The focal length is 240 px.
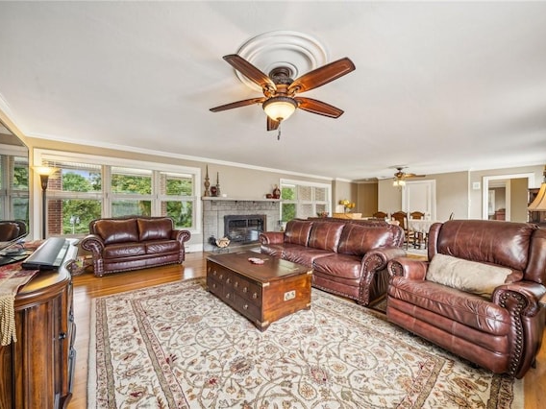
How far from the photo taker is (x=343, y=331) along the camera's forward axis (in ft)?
7.00

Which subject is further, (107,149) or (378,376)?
(107,149)

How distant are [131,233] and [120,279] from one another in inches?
43.8

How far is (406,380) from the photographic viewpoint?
1.57m

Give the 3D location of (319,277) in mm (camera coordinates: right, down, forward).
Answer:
(595, 956, 3090)

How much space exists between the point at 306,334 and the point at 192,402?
1.05m

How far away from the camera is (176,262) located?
4276 mm

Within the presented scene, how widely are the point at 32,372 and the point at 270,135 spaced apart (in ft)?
12.3

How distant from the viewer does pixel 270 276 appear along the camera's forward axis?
2225mm

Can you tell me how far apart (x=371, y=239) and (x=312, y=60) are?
2.26 m

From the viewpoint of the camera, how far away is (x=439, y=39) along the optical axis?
1747 millimetres

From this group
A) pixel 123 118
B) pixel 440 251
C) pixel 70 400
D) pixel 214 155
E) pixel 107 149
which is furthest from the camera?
pixel 214 155

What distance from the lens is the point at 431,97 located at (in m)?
2.67

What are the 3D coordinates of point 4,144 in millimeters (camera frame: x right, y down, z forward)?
(-1940, -433, 1612)

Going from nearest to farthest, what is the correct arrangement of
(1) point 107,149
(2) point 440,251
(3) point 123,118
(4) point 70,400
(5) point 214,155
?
(4) point 70,400 < (2) point 440,251 < (3) point 123,118 < (1) point 107,149 < (5) point 214,155

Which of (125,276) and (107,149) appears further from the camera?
(107,149)

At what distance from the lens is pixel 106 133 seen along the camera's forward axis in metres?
3.89

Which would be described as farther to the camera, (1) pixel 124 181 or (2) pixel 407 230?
(2) pixel 407 230

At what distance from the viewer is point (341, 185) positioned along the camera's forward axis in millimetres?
9821

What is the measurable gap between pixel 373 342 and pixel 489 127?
369 centimetres

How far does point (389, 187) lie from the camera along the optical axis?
9.01 m

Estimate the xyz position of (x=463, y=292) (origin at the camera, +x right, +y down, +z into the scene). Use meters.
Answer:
(1.54, 0.71, 1.98)

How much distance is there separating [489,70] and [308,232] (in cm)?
281
